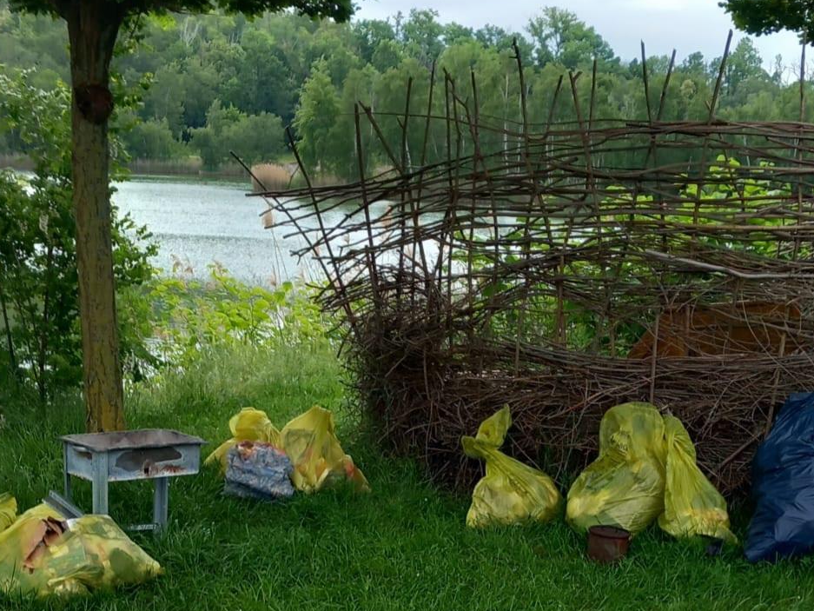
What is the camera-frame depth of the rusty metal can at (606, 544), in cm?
441.4
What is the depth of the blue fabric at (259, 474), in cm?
499.6
